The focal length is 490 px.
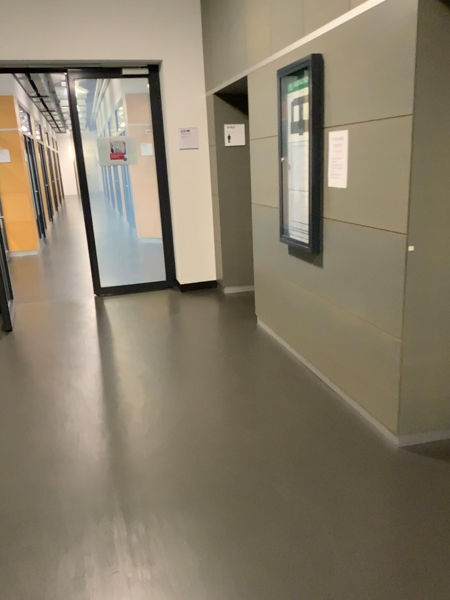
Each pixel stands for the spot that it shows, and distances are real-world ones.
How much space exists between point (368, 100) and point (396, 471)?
176 centimetres

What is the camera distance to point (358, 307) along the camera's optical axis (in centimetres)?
273

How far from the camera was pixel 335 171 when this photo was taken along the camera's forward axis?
2773mm

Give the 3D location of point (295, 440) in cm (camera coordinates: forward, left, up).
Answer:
(261, -38, -78)

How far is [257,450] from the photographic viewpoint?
2.55 m

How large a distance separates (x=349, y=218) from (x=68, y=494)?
1.98m

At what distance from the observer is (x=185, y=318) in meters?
4.69

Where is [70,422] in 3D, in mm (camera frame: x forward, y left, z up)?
(2926, 909, -760)

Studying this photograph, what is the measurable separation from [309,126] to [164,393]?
1892mm

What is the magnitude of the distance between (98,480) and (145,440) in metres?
0.38

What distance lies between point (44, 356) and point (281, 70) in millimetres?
2774

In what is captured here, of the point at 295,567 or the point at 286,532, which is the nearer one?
the point at 295,567

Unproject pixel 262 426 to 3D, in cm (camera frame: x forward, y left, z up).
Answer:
(277, -22, -75)

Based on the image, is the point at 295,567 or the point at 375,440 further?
the point at 375,440

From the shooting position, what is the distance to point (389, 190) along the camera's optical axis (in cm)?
231

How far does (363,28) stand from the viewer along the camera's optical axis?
2344 millimetres

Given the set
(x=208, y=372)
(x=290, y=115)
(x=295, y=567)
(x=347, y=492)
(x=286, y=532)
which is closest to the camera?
(x=295, y=567)

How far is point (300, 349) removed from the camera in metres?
3.59

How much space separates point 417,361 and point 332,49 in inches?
66.3

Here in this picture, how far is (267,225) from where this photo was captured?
12.9ft

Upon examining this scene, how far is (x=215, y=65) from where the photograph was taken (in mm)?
4824

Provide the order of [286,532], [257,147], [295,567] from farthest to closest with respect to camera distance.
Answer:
[257,147]
[286,532]
[295,567]

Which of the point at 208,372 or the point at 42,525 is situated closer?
the point at 42,525
